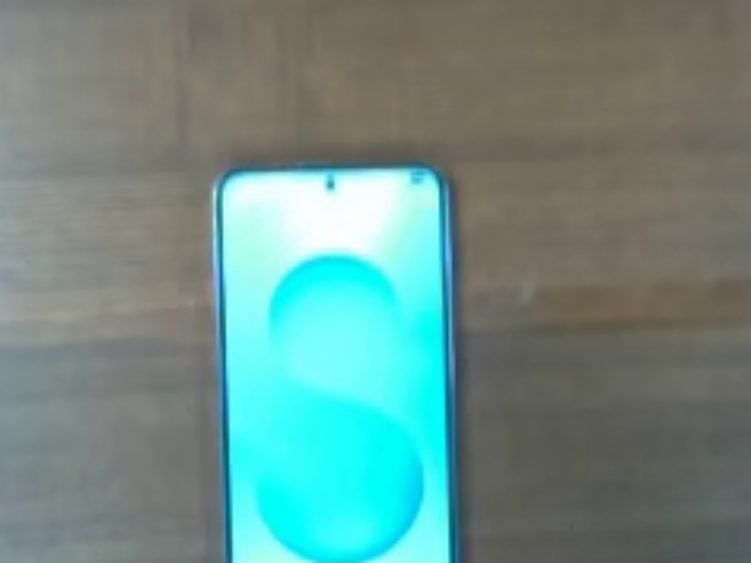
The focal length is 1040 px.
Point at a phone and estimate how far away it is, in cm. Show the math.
Pixel: (335, 233)
Opposite edges: (222, 411), (454, 405)
Size in pixels = sqrt((454 - 222)**2 + (411 - 405)**2) = 232 px
Real size ~ 7.2 cm
Depth = focal length * real size / size in pixels = 1040 * 7.2 / 232 = 32.3 cm
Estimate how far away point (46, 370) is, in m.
0.319
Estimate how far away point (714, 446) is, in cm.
32.8
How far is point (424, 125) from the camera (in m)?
0.324
